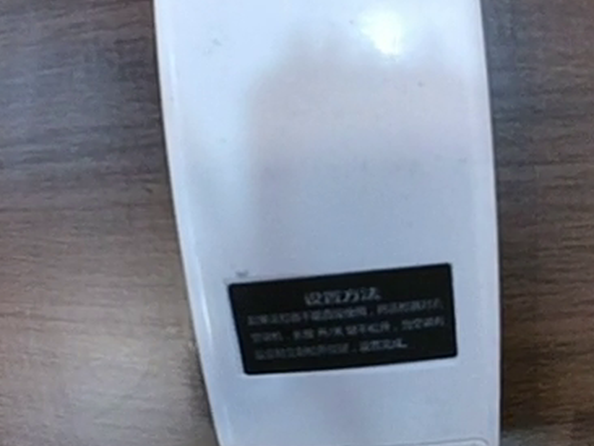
### Find a white remote control and give the pixel. Answer not visible if you can't see it.
(325, 205)

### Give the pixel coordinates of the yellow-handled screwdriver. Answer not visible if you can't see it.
not visible

